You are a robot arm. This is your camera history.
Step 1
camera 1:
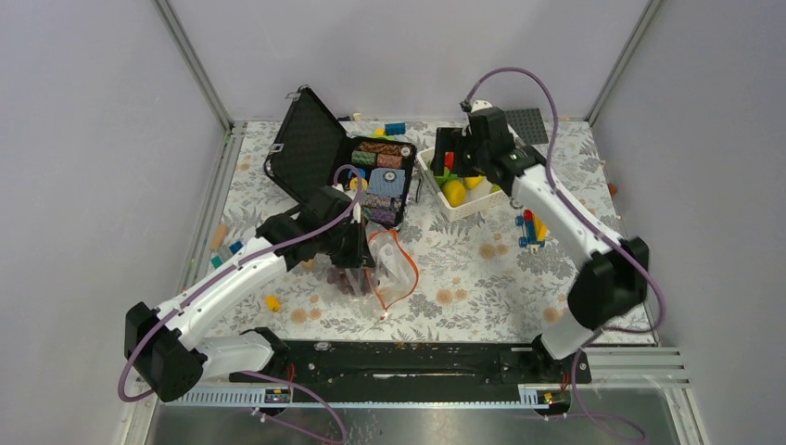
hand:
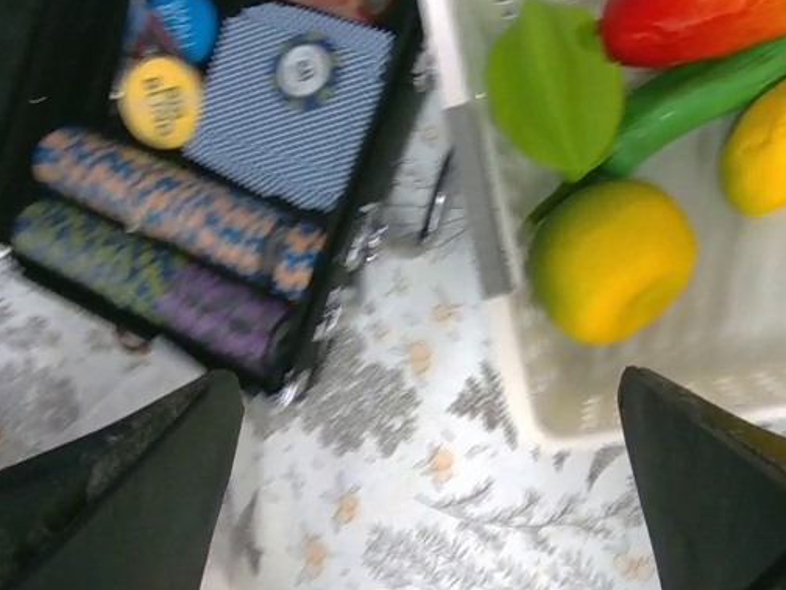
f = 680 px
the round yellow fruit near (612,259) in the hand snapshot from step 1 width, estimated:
7.1cm.
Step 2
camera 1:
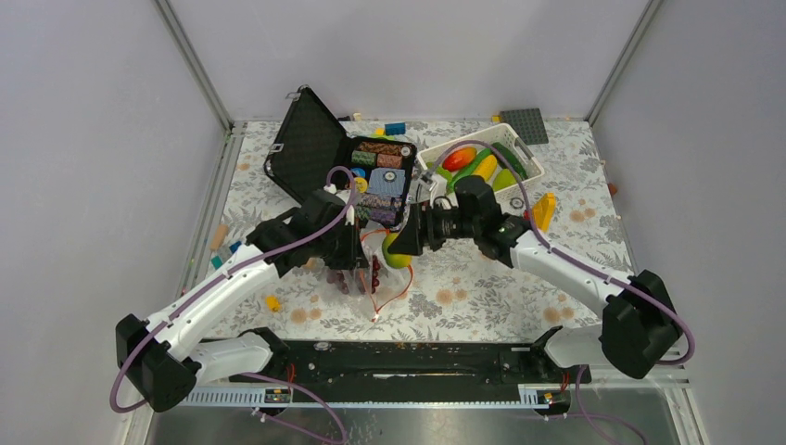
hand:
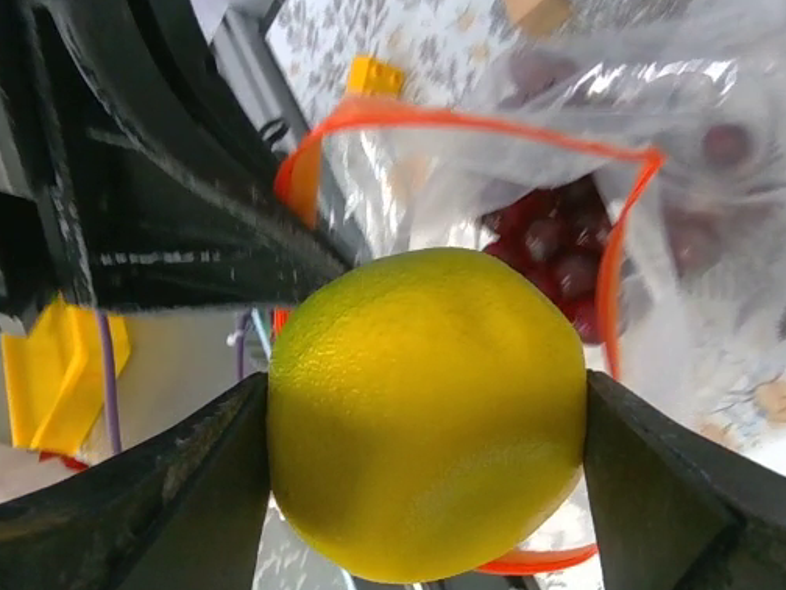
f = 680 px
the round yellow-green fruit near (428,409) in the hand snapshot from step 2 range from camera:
11.9cm.
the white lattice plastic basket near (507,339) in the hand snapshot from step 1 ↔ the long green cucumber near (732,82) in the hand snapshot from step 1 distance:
15.3cm.
